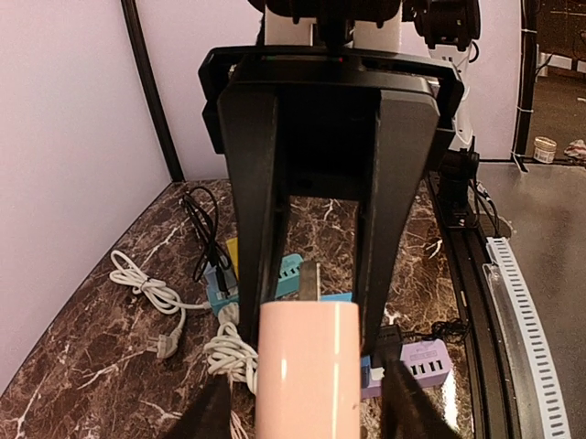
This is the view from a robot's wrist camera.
### How far ahead, along the approach direction, is the teal power strip at (287,285) from the gripper fingers?
12.8 inches.

